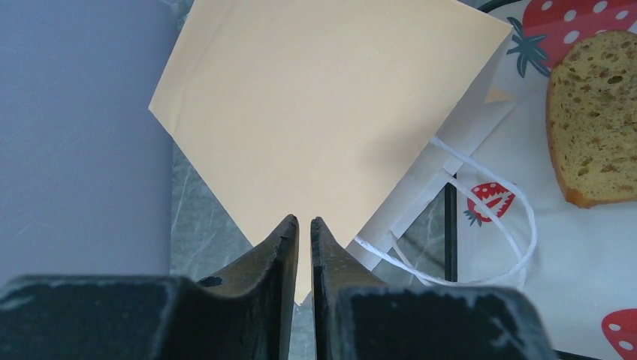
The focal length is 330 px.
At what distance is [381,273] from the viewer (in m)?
0.313

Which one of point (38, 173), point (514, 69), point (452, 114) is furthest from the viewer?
point (38, 173)

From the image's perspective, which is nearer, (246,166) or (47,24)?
(246,166)

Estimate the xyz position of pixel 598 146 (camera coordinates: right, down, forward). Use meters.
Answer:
(0.182, -0.023, 0.208)

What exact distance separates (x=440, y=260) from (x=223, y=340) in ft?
0.907

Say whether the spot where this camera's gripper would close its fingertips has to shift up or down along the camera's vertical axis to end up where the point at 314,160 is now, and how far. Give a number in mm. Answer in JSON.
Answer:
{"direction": "up", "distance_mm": 32}

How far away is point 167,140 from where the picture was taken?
1.718 feet

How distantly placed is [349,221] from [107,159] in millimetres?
406

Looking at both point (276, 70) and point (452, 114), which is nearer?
point (452, 114)

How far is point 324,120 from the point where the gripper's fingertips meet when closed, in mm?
89

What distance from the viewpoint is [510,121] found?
25.5 centimetres

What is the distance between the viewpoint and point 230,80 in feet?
0.884

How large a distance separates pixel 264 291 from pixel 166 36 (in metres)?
0.586

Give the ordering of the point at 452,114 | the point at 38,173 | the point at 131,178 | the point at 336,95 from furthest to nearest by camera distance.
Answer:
the point at 131,178, the point at 38,173, the point at 336,95, the point at 452,114

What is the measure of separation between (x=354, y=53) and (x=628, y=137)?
17.9 cm

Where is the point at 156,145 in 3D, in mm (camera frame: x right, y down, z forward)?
(-254, -58, 510)

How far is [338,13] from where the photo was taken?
8.45 inches

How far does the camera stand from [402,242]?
30.3cm

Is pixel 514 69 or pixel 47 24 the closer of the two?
pixel 514 69

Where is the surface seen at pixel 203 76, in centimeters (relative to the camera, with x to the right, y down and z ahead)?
(-10.2, -9.5, 29.0)

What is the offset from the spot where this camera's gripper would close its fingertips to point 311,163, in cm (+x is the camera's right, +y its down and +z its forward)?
(0.2, -3.0, 7.3)

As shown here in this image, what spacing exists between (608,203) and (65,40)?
590mm

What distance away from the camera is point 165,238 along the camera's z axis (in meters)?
0.507

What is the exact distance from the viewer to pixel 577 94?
21.4 cm

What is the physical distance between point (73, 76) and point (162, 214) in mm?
222

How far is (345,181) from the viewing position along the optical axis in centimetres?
20.6

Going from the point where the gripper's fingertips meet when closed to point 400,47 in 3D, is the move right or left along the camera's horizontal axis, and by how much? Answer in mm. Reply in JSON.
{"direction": "right", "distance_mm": 55}
